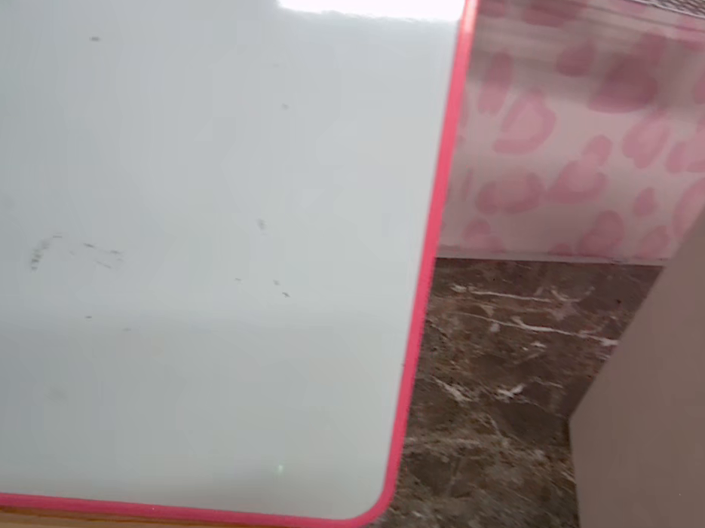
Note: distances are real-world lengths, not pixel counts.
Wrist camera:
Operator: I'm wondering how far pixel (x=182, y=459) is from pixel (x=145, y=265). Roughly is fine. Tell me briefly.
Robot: Around 80 millimeters.
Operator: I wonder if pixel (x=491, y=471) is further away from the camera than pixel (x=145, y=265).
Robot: Yes
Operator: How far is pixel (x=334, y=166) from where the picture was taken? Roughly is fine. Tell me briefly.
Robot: 196 millimeters, roughly.
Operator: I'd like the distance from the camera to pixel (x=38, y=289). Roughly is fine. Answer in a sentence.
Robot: I'd estimate 205 millimeters.
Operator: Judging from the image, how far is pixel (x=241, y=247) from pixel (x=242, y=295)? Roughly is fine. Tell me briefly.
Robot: Looks like 18 millimeters.
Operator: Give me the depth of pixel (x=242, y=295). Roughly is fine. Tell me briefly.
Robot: Roughly 205 millimeters.
